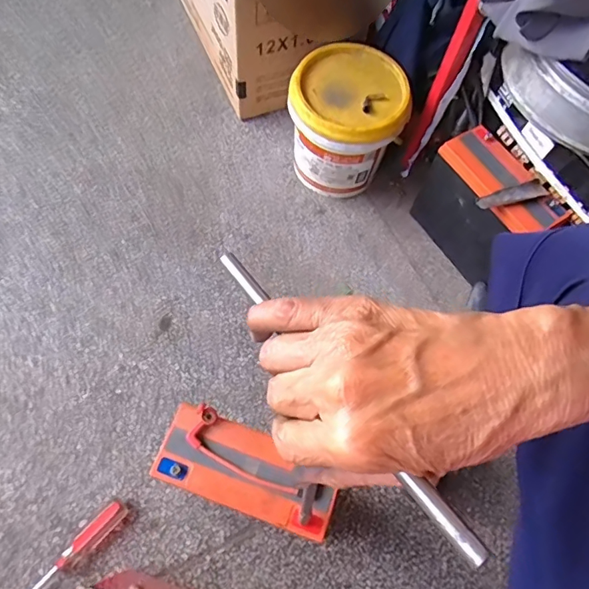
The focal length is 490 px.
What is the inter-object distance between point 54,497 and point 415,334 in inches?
23.19

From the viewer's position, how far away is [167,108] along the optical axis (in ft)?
2.99

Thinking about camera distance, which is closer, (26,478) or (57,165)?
(26,478)

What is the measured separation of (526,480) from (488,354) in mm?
181

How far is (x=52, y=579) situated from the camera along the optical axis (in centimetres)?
57.3

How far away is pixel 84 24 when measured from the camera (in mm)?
1011

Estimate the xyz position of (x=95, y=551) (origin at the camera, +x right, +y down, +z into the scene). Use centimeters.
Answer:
(-24.1, 31.1, 58.8)

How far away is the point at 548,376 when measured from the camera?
193 millimetres

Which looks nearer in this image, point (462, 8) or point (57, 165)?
point (462, 8)

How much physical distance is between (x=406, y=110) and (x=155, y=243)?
1.424 ft

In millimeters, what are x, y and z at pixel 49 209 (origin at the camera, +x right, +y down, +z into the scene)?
(-402, -139, 797)

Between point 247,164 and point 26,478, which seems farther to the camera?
point 247,164

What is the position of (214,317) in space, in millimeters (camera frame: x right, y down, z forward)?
(-119, 34, 728)

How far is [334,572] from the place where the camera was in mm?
599

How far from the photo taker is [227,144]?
0.88 m

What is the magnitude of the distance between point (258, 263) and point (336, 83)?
297 millimetres

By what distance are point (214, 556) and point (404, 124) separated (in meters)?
0.64

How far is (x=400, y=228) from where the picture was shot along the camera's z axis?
0.82 meters

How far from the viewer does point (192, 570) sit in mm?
587

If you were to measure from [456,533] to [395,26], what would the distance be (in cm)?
71.0

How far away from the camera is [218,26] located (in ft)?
2.71

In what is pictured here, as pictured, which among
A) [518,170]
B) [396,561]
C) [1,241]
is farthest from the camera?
[1,241]

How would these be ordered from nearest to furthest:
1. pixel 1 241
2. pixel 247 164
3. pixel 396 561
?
pixel 396 561
pixel 1 241
pixel 247 164
